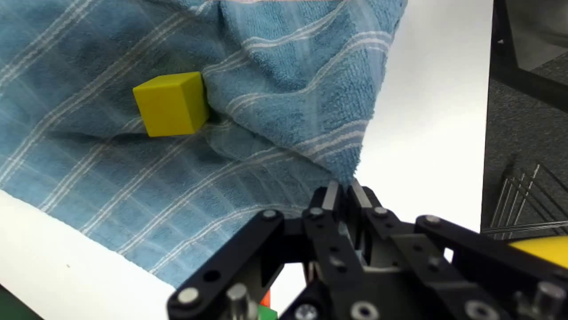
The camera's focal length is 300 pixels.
**Question:** Which sits closer to the camera, the spot at column 437, row 130 or the spot at column 535, row 146, in this frame?
**Answer:** The spot at column 437, row 130.

**Question:** At what distance from the camera does the spot at column 437, row 92 appear?
**Answer:** 34.1 centimeters.

**Question:** How far into the scene is the spot at column 131, row 287, counting from the camera?
**Answer:** 50.0 centimeters.

**Question:** What depth would a depth sensor at the camera report for the spot at column 429, row 230?
**Answer:** 11.4 centimeters.

**Question:** From this vantage point, how far off is the spot at column 23, row 258?
**Answer:** 45.5 centimeters.

